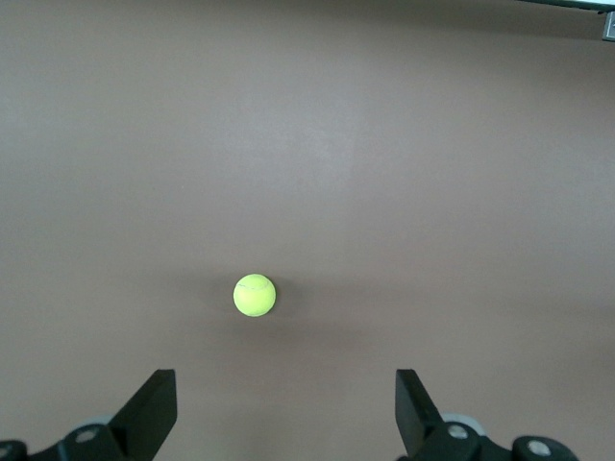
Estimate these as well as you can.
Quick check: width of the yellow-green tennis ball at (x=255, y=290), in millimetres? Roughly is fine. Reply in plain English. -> Around 62 mm, I'd say.
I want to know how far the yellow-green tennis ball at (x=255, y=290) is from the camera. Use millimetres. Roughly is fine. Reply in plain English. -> The camera is 556 mm from the yellow-green tennis ball at (x=255, y=290).
